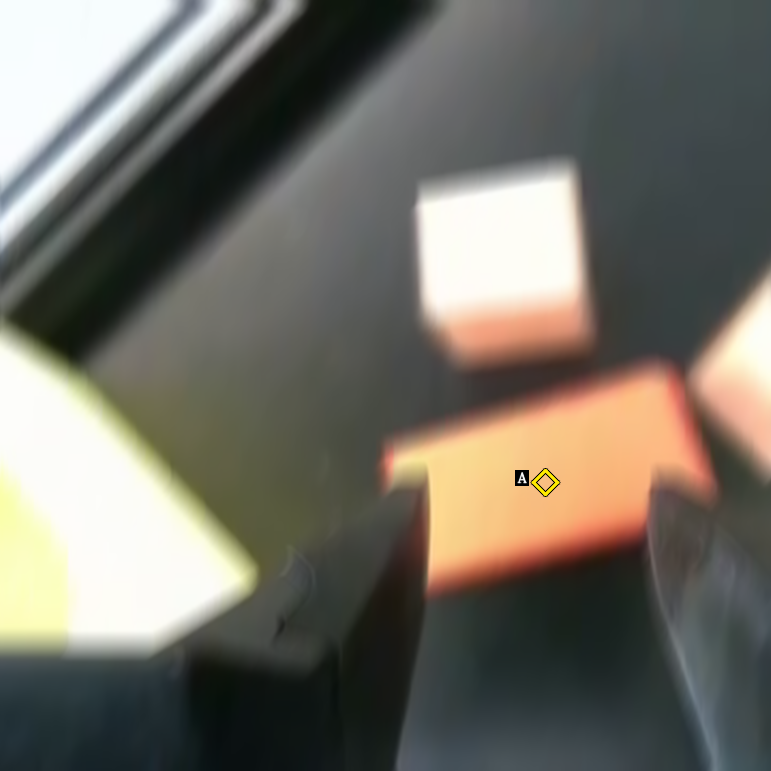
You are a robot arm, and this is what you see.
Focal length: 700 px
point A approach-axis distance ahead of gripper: 2 cm.
